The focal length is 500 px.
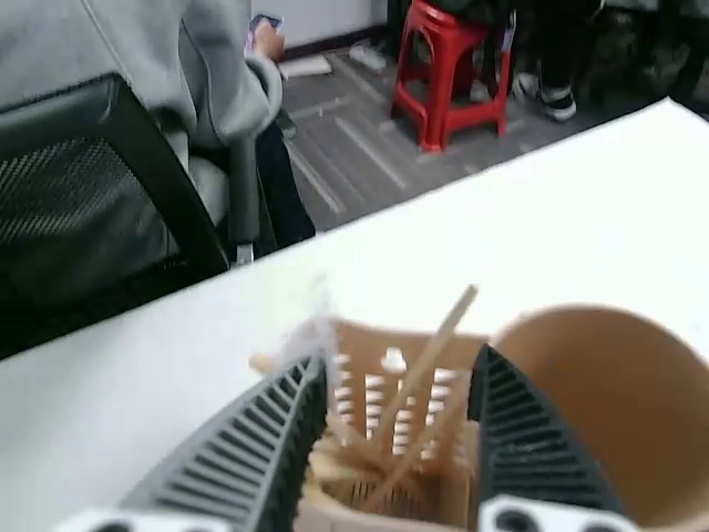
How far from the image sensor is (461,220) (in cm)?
46.9

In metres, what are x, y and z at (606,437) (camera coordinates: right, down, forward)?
(0.100, 0.068, 0.200)

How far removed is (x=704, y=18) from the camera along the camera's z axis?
1452 millimetres

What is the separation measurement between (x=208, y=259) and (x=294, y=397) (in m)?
0.439

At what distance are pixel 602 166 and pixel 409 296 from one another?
26.4cm

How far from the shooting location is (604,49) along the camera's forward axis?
1912mm

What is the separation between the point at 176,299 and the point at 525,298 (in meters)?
0.286

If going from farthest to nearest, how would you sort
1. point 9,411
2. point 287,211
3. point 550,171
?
point 287,211, point 550,171, point 9,411

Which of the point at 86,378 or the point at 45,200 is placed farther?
the point at 45,200

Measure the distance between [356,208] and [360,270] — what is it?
1.109 m

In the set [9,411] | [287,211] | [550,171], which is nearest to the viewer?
[9,411]

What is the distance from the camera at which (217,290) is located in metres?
0.420

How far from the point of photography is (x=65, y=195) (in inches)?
21.04

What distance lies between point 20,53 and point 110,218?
0.195 m

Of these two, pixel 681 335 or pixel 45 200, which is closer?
pixel 681 335

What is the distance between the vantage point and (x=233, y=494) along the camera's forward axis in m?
0.083

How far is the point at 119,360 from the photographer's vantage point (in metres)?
0.378

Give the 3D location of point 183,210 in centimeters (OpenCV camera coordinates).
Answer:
(-15.0, -5.0, 44.0)

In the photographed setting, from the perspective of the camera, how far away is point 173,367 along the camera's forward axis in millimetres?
373

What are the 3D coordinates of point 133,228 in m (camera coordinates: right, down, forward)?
(-0.259, -0.045, 0.588)

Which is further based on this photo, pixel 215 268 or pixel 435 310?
pixel 215 268

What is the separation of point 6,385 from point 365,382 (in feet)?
0.970

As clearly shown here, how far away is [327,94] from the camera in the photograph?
1.993 meters
